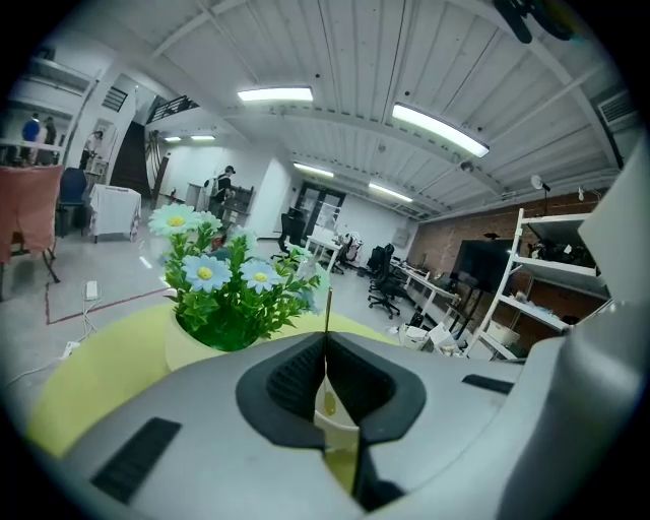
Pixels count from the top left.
[request] Please estimate how far the spot at pixel x=388, y=224 lies from the spot at pixel x=403, y=252. Report lengths in feet. Return JSON.
[reply] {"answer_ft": 3.6}
[request] Please estimate how far the spot at pixel x=354, y=175 lies from the spot at pixel x=246, y=224. Report lengths in feet. Return JSON.
[reply] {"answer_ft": 11.6}
[request] Please estimate how far the spot at pixel x=344, y=326 lies from the spot at pixel x=403, y=342. Report lengths in feet. Return JSON.
[reply] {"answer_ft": 6.4}
[request] Let me know the depth of the spot at pixel x=344, y=326. Report lengths in feet. Return JSON.
[reply] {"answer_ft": 1.3}
[request] How far away from the viewer does the spot at pixel x=354, y=175 sit, in feet? Return JSON.
[reply] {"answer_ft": 14.3}
